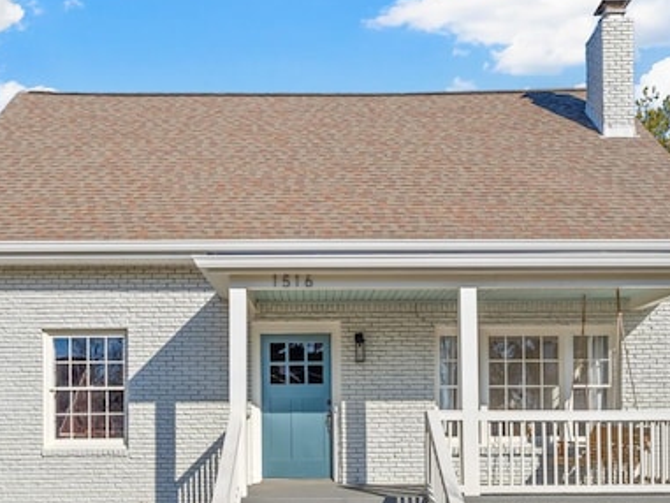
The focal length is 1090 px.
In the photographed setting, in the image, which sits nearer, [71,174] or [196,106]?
[71,174]

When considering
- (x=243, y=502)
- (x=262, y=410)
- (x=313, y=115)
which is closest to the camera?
(x=243, y=502)

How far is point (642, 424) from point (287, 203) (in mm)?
5090

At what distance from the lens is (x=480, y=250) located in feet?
42.2

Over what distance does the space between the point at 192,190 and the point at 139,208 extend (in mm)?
816

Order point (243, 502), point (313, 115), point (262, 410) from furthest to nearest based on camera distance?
1. point (313, 115)
2. point (262, 410)
3. point (243, 502)

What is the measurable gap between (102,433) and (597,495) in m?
5.77

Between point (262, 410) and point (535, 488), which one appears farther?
point (262, 410)

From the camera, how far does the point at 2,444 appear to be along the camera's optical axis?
12690 mm

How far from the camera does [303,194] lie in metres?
14.1

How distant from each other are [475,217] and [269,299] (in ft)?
8.96

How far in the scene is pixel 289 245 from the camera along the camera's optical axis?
12.7 m

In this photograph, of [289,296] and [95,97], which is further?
[95,97]

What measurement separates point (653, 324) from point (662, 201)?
1568 mm

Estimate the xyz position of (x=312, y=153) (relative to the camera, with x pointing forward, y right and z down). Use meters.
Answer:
(15.23, -0.32, -1.35)

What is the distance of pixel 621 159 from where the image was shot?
49.5 ft

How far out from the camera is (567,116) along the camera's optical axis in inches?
646

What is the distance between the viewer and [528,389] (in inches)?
551

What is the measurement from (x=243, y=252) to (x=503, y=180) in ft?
12.7

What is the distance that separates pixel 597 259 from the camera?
37.1 feet

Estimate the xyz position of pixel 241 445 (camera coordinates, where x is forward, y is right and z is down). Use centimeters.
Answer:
(1121, -97, 201)

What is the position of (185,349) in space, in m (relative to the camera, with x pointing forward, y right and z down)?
(12.95, -1.78, 1.16)

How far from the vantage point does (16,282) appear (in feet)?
42.5
